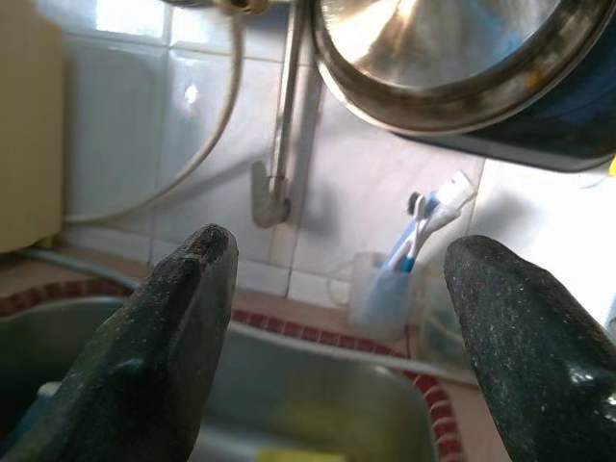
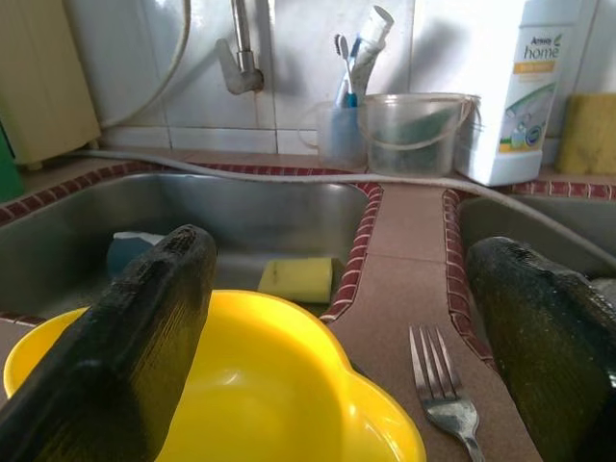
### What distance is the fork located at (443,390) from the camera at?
19.4cm

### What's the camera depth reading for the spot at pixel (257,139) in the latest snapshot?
60.1cm

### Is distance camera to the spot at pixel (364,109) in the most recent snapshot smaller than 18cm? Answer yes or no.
No

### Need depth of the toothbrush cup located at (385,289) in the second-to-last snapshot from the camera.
39.8cm

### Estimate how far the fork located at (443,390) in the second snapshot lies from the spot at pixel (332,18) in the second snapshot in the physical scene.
46.6cm

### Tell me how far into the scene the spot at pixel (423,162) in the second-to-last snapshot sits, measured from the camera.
43.4cm

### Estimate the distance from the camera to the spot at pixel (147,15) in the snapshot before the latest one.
46.7cm

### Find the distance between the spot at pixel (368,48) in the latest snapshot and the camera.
42.7cm

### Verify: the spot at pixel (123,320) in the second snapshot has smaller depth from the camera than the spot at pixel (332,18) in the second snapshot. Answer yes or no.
Yes

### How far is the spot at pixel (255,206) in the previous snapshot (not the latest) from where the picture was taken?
40.0cm

